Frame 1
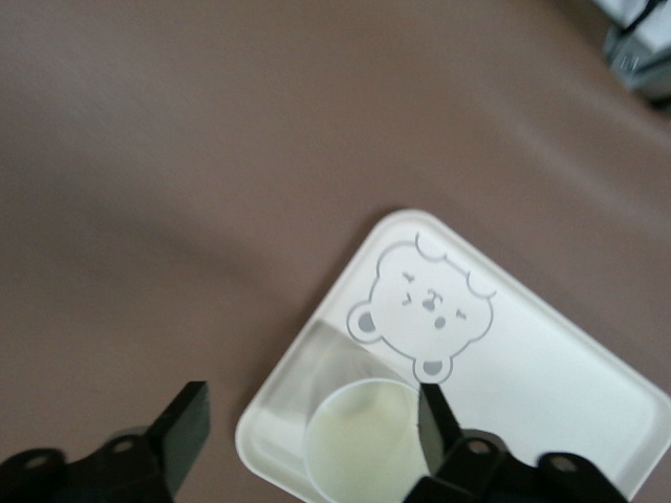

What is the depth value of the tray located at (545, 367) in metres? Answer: 0.316 m.
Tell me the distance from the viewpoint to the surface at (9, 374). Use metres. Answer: 0.268 m.
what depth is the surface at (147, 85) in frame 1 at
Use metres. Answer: 0.264 m.
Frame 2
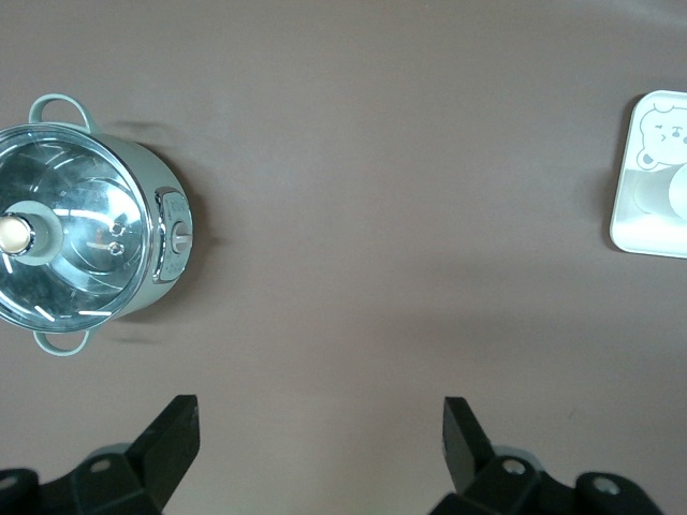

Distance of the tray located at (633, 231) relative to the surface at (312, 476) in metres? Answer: 0.599 m.
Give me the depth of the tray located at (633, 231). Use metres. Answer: 0.580 m.
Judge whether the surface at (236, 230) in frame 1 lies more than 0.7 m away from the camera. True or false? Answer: False.
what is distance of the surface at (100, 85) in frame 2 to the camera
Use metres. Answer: 0.581 m.
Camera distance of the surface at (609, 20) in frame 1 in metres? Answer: 0.303 m.
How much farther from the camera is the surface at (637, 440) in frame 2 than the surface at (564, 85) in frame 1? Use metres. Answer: 0.327 m.
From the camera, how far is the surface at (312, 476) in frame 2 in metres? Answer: 0.649 m.
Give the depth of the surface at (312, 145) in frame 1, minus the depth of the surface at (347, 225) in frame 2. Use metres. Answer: -0.317 m.
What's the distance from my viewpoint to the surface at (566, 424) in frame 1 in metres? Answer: 0.324 m.
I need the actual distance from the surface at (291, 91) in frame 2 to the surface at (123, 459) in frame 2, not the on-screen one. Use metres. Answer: 0.552 m.
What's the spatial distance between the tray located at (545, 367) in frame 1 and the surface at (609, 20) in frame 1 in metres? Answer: 0.268 m.
